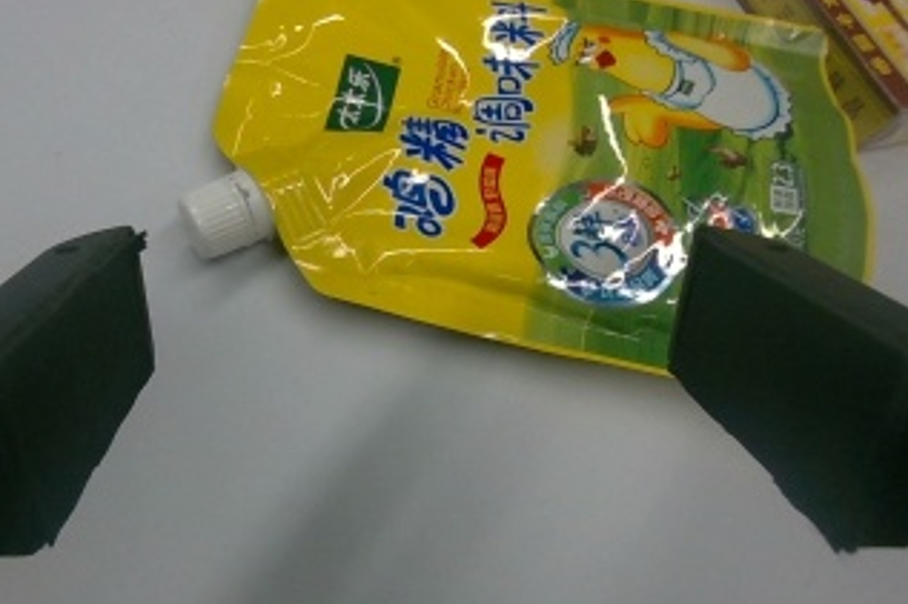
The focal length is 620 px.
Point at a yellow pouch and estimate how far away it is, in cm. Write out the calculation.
Location: (565, 130)
Edge pixels: (220, 96), (871, 229)
Span in pixels = √((871 - 220)² + (229 - 96)²) = 664 px
Physical span ≈ 20.2 cm
Depth = focal length · physical span / span in pixels = 620 · 20.2 / 664 = 18.9 cm
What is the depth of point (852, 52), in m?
0.22
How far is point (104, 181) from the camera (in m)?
0.19
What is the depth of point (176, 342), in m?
0.17
